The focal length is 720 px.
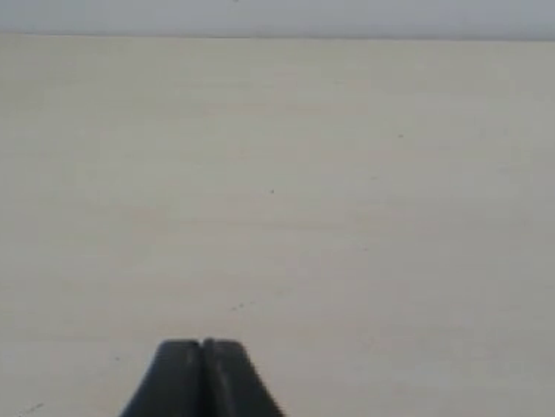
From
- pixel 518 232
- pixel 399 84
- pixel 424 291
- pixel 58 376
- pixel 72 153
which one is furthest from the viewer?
pixel 399 84

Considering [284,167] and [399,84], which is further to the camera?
[399,84]

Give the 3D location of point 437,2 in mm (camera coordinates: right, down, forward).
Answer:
(139, -181, 656)

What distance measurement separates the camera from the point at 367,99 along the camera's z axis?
22.61 inches

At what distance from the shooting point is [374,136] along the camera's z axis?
1.734 ft

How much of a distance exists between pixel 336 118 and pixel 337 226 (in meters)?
0.134

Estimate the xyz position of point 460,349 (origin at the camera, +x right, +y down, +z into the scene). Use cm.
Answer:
(8.7, 6.8, 36.4)

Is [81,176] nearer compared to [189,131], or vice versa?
[81,176]

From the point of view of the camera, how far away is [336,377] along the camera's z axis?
346mm

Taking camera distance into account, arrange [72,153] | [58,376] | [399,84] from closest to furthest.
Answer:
[58,376] < [72,153] < [399,84]

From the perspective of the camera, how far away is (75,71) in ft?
1.980

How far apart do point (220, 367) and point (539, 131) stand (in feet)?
1.573

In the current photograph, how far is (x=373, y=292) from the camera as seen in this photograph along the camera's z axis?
15.53 inches

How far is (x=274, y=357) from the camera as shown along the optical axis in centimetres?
35.4

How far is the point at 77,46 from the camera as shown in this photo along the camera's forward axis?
2.119ft

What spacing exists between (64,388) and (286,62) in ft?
1.239

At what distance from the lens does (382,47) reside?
65.5cm

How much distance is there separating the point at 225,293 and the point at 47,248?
111 mm

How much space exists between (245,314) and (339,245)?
0.080 meters

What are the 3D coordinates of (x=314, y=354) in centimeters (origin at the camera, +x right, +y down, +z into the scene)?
(1.7, 7.1, 35.7)

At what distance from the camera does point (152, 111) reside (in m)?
0.549

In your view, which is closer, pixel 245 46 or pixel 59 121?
pixel 59 121

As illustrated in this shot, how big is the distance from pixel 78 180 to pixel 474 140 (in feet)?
0.903
